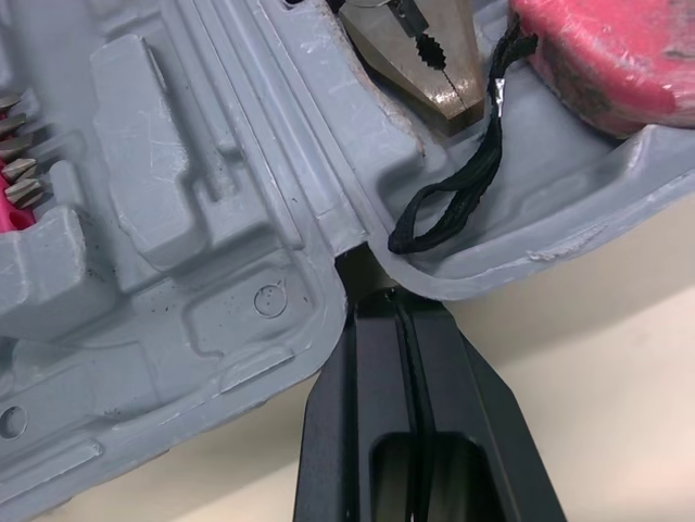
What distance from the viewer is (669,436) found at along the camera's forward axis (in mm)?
102

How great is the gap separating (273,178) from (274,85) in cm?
2.5

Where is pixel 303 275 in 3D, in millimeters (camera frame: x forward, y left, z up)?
(92, 10, -3)

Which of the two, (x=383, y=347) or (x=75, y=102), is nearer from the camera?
(x=383, y=347)

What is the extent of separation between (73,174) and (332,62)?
76 mm

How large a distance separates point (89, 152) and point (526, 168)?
116 mm

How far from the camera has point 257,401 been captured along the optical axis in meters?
0.09

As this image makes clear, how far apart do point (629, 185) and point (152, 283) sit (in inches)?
4.41

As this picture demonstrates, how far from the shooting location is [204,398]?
89 millimetres

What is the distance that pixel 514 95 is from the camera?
11.2 cm

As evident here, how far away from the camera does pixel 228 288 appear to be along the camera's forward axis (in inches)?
4.37

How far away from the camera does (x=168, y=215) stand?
0.327 ft

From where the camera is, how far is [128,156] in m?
0.10

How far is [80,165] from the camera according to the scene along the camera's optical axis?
11.9 cm

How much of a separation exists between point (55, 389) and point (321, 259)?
0.261 ft

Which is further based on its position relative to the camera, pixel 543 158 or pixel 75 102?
pixel 75 102

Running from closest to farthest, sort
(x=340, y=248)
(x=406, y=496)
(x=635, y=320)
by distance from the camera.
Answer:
(x=406, y=496) < (x=340, y=248) < (x=635, y=320)

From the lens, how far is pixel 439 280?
8.1cm

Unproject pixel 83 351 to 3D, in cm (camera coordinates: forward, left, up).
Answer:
(11.1, 7.0, -2.4)

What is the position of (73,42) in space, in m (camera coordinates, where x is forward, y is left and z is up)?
(0.134, 0.087, 0.068)

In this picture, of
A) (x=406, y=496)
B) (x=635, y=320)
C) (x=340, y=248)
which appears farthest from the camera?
(x=635, y=320)

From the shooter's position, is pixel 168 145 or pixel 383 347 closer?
pixel 383 347

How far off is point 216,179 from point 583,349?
0.342ft
